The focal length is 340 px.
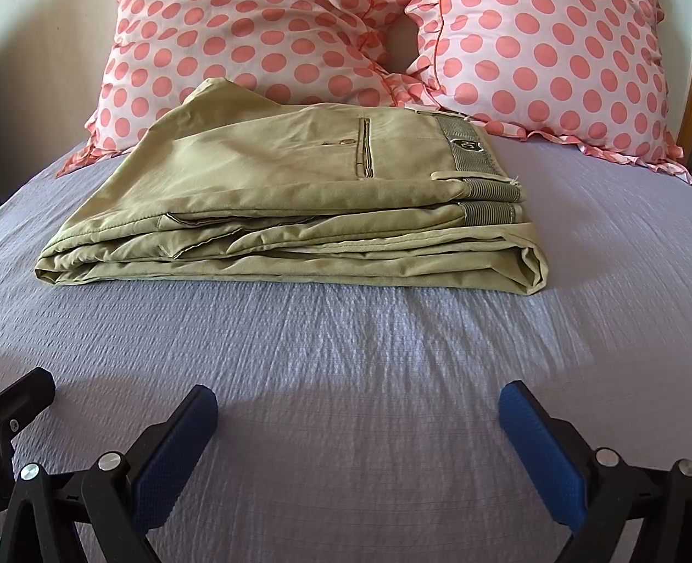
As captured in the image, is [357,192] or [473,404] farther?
[357,192]

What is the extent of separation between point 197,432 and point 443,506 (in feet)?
0.26

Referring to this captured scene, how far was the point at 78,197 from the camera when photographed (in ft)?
0.91

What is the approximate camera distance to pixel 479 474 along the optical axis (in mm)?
91

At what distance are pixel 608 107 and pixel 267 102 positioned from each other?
40.2cm

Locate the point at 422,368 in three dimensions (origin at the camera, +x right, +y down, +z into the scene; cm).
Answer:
(2.9, 3.3, 12.4)

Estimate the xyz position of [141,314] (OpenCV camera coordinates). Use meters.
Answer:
(-0.105, 0.016, 0.150)

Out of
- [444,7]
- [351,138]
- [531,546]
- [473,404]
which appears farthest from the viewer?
[444,7]

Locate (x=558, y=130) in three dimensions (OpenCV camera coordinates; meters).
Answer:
(0.253, -0.185, 0.319)

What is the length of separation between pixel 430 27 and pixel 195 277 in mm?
432

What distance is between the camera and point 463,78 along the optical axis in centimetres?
31.9

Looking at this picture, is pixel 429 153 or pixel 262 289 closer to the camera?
pixel 262 289

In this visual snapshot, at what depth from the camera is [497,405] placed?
0.358 ft

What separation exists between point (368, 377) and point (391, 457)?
33 millimetres

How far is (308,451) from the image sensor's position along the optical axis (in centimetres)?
10.2

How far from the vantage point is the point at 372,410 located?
0.368ft

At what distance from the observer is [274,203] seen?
0.16 metres

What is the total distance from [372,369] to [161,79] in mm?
428

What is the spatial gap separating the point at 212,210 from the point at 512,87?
342mm

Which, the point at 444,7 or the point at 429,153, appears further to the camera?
the point at 444,7

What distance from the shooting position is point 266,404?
0.12 m

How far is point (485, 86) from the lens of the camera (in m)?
0.31

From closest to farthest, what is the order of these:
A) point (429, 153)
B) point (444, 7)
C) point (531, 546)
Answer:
point (531, 546) < point (429, 153) < point (444, 7)
